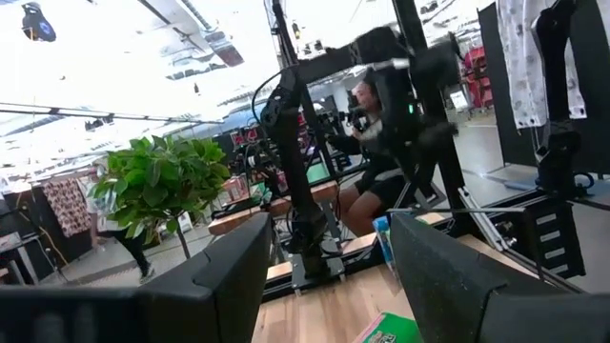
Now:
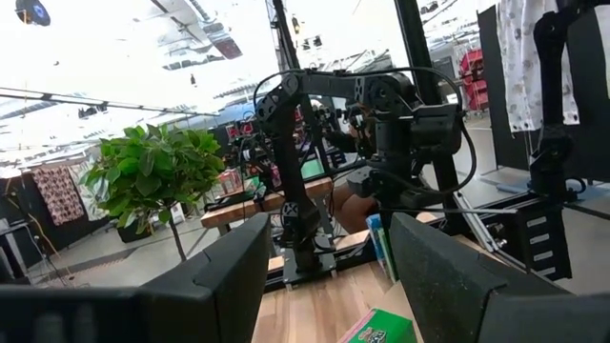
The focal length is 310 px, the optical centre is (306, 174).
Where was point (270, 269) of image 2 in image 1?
[278, 274]
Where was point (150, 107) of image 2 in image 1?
[155, 117]
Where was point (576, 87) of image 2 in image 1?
[581, 81]
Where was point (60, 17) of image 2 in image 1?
[66, 32]
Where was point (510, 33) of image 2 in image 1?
[511, 30]
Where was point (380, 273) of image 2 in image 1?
[390, 277]
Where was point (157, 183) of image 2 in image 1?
[164, 193]
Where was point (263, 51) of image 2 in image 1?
[264, 58]
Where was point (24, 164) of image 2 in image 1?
[34, 178]
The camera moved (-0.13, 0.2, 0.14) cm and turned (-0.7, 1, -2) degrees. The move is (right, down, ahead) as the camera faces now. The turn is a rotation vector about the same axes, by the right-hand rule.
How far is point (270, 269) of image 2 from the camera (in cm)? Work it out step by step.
Same point in image 1: (278, 274)
Lens distortion: small
Without the rotation = (278, 274) rotated by (0.7, -1, 2) degrees = (269, 269)
Disparity in x = 269 − 270 = -1 px, too small to triangulate
Estimated depth ≈ 80.0 cm
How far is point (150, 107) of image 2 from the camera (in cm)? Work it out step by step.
Same point in image 1: (155, 117)
Lens distortion: small
Without the rotation = (155, 117) rotated by (0.7, -1, 2) degrees = (150, 107)
Disparity in x = 150 − 150 = 0 px, too small to triangulate
Estimated depth ≈ 486.5 cm
